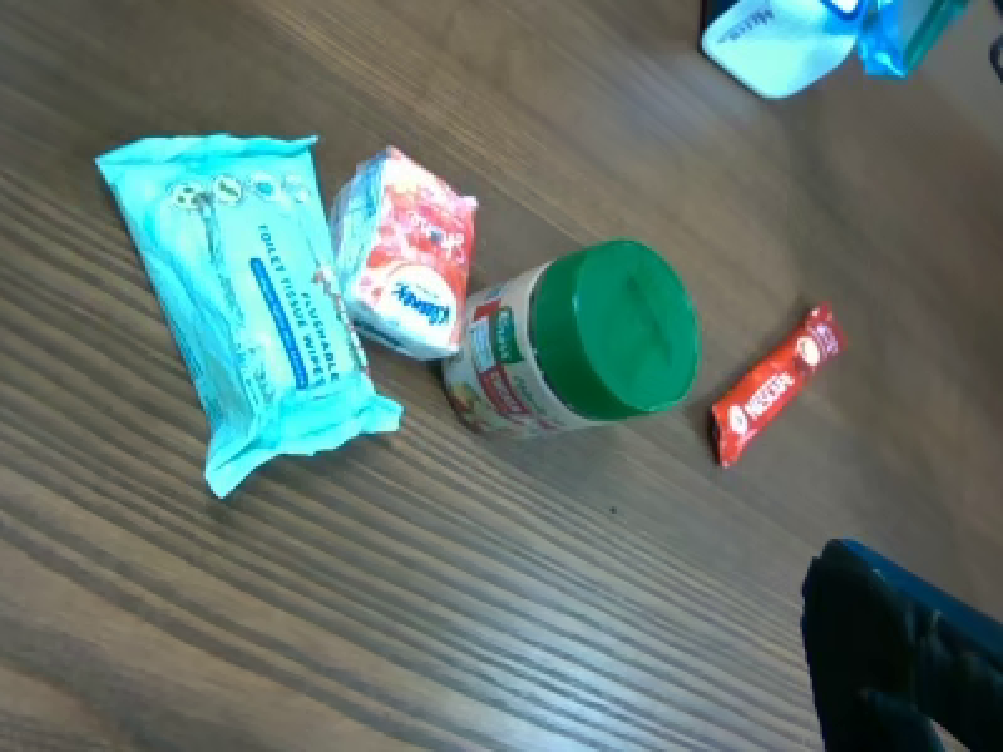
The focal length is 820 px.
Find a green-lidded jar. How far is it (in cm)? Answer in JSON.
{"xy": [577, 334], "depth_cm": 28.3}
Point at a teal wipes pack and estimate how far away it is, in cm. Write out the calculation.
Location: (216, 191)
Endpoints: (202, 139), (310, 454)
Span in pixels = sqrt((310 - 202)**2 + (454 - 139)**2) = 333 px
Real span ~ 11.9 cm
Depth = focal length * real span / span in pixels = 820 * 11.9 / 333 = 29.3 cm
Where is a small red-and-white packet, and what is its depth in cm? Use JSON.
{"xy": [773, 384], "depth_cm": 45.2}
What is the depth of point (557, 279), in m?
0.296
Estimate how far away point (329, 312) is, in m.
0.285
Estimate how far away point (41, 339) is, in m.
0.269
